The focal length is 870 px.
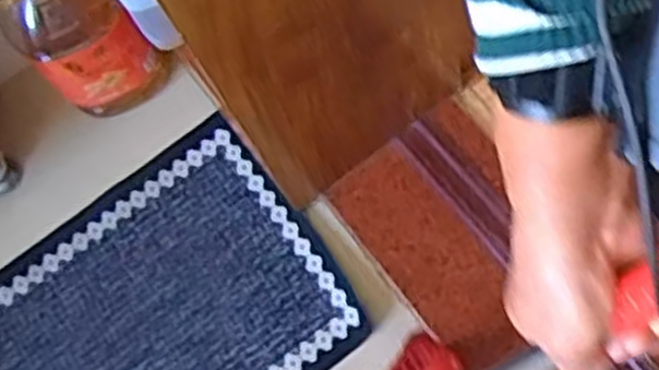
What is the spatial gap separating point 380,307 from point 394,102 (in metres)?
0.269

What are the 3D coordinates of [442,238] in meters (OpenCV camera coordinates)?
(0.144, 0.068, 1.113)

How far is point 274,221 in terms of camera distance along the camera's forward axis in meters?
1.196

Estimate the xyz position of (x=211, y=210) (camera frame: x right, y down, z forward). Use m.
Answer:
(-0.162, 0.034, 1.216)

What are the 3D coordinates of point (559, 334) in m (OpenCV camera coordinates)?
(0.105, 0.068, 0.401)

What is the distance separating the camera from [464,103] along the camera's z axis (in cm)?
120.4

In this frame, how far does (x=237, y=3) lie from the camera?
724 millimetres

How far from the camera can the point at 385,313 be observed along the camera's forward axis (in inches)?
44.72

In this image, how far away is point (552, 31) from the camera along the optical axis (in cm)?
33.9

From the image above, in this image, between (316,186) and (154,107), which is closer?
(316,186)

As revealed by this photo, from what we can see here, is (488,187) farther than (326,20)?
Yes

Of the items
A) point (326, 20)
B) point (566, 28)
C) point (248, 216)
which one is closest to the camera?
point (566, 28)

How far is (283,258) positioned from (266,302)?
62 millimetres

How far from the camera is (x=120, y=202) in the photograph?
1.237 metres

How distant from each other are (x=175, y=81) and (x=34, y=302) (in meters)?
0.370

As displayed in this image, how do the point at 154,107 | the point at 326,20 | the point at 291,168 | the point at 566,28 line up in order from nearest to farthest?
the point at 566,28, the point at 326,20, the point at 291,168, the point at 154,107

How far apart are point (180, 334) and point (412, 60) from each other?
0.472 metres

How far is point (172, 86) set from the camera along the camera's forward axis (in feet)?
4.325

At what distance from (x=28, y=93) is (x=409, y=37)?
27.83 inches

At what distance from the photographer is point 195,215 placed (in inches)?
47.96

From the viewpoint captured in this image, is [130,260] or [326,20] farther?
[130,260]

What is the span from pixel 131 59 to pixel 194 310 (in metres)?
0.351

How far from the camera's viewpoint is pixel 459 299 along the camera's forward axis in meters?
1.104
